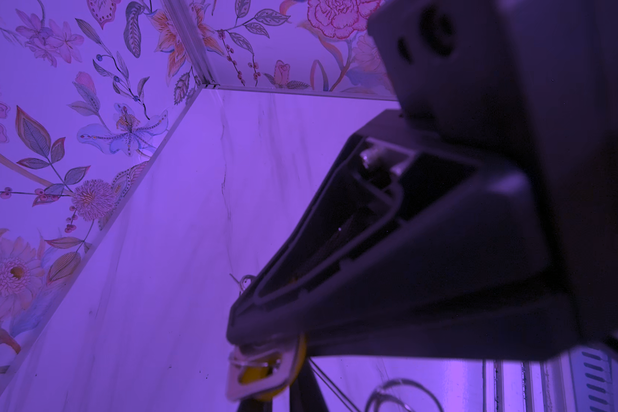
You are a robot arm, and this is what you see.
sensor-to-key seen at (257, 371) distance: 3.0 inches.
